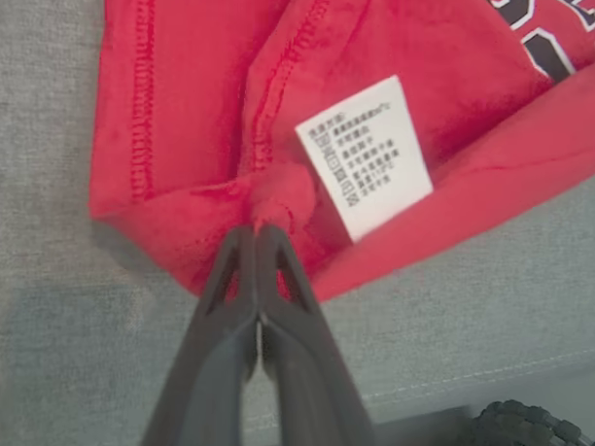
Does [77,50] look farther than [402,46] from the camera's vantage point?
No

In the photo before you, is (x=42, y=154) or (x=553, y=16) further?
(x=553, y=16)

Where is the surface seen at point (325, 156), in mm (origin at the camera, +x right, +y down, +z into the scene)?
(8, -20, 147)

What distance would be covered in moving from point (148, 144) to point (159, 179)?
1.1 centimetres

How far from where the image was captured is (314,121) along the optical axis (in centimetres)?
14.5

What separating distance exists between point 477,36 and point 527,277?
0.112 metres

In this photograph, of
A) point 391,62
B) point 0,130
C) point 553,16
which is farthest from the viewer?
point 553,16

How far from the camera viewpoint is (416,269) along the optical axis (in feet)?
0.661

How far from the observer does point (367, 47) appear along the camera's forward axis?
172 mm

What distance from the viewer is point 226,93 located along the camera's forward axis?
0.157m

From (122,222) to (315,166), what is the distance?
5.9 cm

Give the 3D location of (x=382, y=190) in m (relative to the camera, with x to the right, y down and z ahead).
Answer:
(0.027, -0.010, 0.157)

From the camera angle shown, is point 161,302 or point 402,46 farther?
point 402,46

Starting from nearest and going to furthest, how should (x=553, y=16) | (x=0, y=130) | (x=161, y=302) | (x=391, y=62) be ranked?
(x=0, y=130) < (x=161, y=302) < (x=391, y=62) < (x=553, y=16)

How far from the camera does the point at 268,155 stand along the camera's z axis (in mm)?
151

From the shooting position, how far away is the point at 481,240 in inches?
8.50

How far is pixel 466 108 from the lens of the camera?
0.195 meters

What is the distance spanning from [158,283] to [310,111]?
0.243 ft

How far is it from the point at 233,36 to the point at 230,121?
0.029 m

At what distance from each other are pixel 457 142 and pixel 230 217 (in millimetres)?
106

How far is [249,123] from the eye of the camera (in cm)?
15.1

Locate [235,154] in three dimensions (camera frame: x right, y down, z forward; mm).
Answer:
(-21, -22, 159)

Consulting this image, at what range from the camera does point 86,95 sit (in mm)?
145
